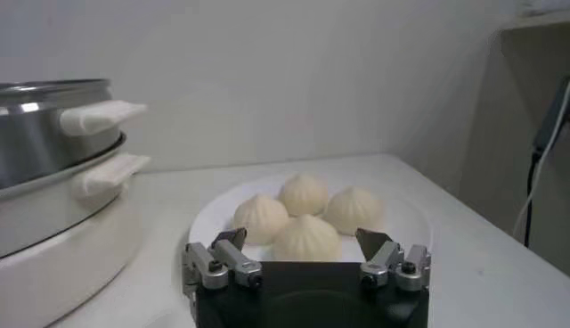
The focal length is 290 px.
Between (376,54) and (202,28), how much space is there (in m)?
0.36

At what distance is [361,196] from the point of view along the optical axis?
1.260 ft

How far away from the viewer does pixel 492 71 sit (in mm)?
664

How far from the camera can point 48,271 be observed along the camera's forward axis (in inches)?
10.19

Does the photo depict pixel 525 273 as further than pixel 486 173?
No

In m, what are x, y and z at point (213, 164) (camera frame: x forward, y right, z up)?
(0.674, -0.173, 0.002)

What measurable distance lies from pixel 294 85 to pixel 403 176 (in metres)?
0.30

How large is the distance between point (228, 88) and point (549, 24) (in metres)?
0.67

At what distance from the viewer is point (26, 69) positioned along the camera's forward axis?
571mm

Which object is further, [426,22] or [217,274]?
[426,22]

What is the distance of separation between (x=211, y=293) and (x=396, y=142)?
2.143 ft

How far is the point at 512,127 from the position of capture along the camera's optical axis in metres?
0.72

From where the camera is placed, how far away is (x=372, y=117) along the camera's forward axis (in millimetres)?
675

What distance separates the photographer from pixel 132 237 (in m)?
0.37

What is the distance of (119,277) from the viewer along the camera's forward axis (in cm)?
34.4

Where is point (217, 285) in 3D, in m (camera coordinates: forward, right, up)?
(0.140, -0.034, -0.058)

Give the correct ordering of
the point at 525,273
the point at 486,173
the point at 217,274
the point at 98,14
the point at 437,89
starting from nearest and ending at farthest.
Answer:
the point at 217,274 → the point at 525,273 → the point at 98,14 → the point at 437,89 → the point at 486,173

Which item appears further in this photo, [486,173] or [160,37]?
[486,173]

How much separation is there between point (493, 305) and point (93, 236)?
0.42 meters

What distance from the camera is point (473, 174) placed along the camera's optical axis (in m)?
0.77

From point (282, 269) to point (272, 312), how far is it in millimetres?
34

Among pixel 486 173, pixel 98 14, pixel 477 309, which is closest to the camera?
pixel 477 309

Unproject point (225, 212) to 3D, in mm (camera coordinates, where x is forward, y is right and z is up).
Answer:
(458, -98, -74)
